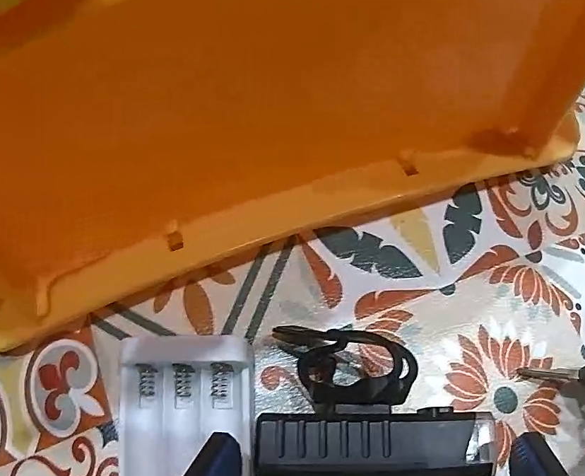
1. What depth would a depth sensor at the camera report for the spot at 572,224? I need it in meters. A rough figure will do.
0.18 m.
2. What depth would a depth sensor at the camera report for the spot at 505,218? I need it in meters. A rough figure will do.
0.18 m.
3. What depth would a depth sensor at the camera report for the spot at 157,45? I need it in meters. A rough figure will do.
0.09 m.
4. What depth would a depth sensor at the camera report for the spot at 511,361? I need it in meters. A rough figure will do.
0.15 m.
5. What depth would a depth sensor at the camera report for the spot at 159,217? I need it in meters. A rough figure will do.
0.15 m.
